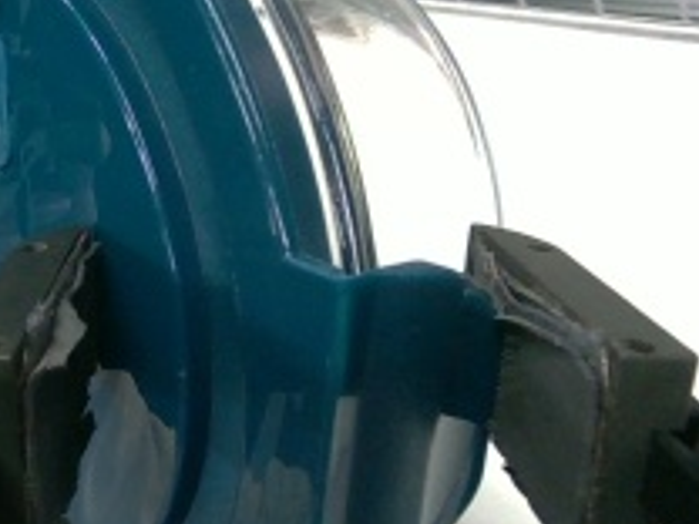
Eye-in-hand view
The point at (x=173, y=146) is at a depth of 8 centimetres.
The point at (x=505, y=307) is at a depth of 8 centimetres.
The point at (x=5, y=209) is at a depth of 12 centimetres.
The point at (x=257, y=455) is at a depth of 8 centimetres.
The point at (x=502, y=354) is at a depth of 8 centimetres.
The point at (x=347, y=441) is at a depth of 7 centimetres.
